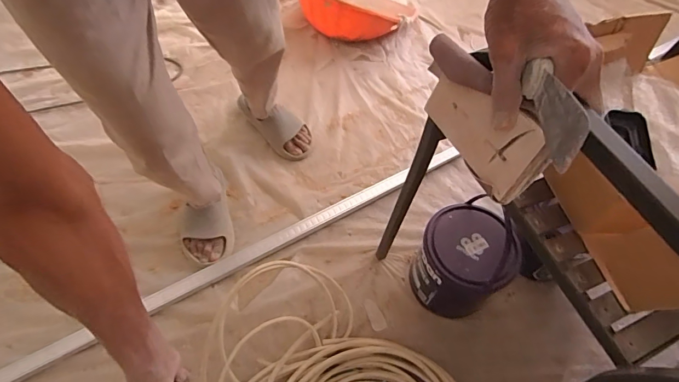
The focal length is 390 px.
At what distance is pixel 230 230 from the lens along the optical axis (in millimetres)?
954

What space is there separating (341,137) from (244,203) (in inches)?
13.13

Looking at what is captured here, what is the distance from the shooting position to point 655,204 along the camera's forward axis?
27.7 centimetres

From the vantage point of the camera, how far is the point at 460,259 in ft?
2.41

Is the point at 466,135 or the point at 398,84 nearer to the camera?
the point at 466,135

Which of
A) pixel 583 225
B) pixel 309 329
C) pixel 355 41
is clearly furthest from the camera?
pixel 355 41

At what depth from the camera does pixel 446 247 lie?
0.75m

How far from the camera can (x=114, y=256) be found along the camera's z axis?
0.37 m

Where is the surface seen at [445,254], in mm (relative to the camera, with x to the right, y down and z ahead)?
(200, 119, 740)

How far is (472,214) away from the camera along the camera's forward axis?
2.604ft

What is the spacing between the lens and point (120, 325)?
0.39 metres

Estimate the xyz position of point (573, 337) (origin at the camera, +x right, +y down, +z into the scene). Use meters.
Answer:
(0.483, 0.303, 0.810)

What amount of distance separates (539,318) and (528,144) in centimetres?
67.8

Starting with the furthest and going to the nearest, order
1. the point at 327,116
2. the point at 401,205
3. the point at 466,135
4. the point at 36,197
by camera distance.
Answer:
1. the point at 327,116
2. the point at 401,205
3. the point at 466,135
4. the point at 36,197

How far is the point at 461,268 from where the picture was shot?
72.2 cm

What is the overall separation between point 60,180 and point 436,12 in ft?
4.66

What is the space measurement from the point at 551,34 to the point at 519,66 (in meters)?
0.03

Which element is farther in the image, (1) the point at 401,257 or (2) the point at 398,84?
(2) the point at 398,84

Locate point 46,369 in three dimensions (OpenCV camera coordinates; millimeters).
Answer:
(-587, 357, 787)

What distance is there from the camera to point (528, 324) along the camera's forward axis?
841 millimetres

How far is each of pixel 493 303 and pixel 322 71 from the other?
864mm

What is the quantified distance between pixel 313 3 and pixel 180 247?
0.85m
